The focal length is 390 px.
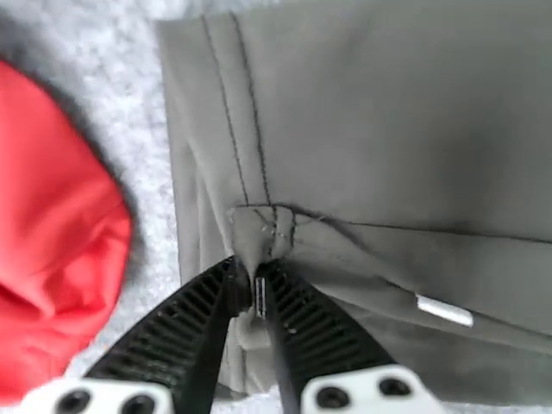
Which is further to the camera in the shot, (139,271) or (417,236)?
(139,271)

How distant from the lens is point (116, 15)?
0.352ft

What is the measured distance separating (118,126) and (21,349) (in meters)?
0.090

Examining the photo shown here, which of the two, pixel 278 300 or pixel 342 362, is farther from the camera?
pixel 278 300

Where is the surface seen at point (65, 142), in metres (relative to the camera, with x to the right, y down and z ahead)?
(-0.057, -0.017, 0.113)

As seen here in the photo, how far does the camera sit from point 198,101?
0.113 meters

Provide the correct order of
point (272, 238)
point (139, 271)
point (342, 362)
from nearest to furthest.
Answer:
point (342, 362)
point (272, 238)
point (139, 271)

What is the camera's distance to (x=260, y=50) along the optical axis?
0.107m

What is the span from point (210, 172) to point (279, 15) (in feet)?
0.161

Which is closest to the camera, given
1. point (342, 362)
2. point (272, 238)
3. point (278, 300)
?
point (342, 362)

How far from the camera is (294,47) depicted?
0.106m

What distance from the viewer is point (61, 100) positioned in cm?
11.9

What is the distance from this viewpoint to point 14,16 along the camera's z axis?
0.351ft

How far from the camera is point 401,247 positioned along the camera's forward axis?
0.431 ft

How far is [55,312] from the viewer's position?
0.129 meters

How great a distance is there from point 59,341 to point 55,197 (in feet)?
0.197

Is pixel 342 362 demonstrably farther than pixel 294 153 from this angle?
No

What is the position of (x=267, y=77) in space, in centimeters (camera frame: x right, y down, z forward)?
(0.1, -3.5, 11.0)

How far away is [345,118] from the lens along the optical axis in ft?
0.379

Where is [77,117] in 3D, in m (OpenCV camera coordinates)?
(-0.058, -0.026, 0.121)

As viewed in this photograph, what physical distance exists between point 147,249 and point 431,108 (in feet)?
0.356

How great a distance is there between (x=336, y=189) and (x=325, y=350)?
2.16 inches

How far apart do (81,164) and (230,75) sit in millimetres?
52
